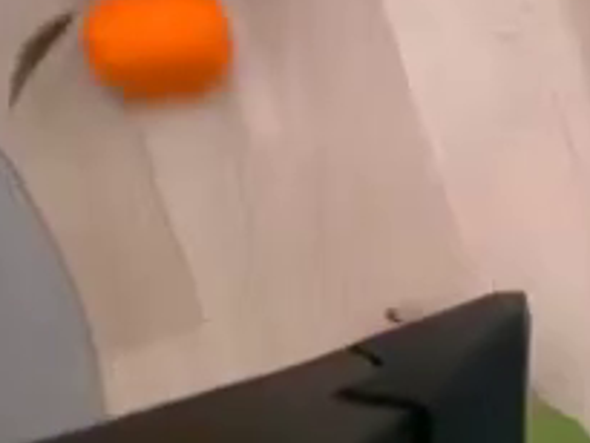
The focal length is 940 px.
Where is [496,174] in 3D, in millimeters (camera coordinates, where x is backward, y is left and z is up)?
(-336, -75, 18)

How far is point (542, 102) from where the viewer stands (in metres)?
0.34

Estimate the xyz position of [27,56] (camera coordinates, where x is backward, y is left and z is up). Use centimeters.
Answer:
(-32.7, 8.3, 5.4)

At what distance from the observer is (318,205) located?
1.085 ft

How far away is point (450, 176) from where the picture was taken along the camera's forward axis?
0.34 meters

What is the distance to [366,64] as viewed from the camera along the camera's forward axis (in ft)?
1.10

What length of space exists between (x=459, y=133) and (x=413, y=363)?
26.2 centimetres

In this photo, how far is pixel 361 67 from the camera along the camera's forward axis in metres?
0.34

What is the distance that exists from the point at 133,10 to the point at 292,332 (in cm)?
11.8

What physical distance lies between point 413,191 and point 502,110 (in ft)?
0.15

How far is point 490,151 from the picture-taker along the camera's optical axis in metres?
0.34

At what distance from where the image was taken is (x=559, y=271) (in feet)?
1.10

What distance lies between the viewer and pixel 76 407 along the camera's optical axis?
32.0 centimetres

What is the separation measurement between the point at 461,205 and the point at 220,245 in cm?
8.6

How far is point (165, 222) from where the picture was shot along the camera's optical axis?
327 mm

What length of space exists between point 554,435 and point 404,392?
0.756 ft

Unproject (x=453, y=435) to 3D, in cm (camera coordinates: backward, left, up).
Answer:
(-7.1, -1.2, -1.7)

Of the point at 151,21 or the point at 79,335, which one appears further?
the point at 79,335
